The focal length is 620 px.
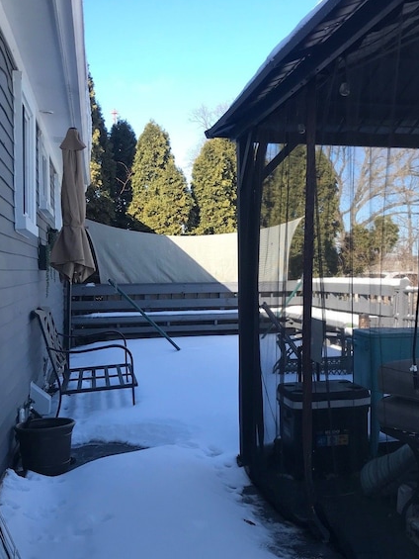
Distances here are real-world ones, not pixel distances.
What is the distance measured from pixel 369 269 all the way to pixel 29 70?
397cm

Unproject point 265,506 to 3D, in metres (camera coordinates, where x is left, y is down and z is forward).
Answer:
(-0.32, 1.29, 3.43)

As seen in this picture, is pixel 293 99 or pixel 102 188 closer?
pixel 293 99

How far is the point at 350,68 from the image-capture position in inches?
109

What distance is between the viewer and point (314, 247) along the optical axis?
298 cm

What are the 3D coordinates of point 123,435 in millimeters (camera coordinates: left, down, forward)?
(697, 1263, 4988)

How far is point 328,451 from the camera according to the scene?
307cm

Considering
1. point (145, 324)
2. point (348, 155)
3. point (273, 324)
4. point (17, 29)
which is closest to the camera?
point (348, 155)

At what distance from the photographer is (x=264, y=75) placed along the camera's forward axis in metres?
2.93

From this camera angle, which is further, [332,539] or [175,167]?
[175,167]

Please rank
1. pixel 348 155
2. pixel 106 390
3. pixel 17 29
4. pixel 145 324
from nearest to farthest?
1. pixel 348 155
2. pixel 17 29
3. pixel 106 390
4. pixel 145 324

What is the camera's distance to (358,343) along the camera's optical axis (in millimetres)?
2947

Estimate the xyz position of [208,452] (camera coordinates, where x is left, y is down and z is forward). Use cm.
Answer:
(1, 123, 436)

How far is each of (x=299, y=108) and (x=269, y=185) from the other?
0.54 m

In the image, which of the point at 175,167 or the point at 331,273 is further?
the point at 175,167

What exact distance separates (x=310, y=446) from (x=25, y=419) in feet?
8.07

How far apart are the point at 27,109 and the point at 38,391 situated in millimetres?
2388

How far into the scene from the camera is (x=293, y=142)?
3.24 m

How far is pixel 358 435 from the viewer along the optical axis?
10.1ft

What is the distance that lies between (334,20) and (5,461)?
301 cm

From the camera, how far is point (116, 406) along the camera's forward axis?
5.95 metres

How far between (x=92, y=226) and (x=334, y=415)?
9324 mm

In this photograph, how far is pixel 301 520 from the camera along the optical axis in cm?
304
